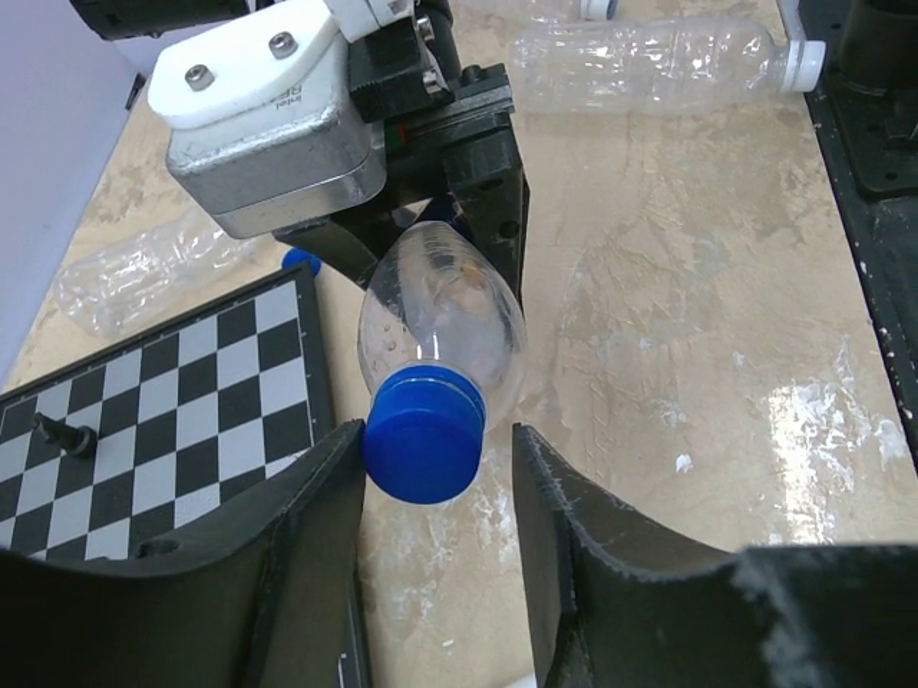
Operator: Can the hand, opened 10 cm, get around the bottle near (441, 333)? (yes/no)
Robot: Yes.
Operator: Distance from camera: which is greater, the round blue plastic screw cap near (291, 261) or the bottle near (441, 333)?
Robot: The round blue plastic screw cap.
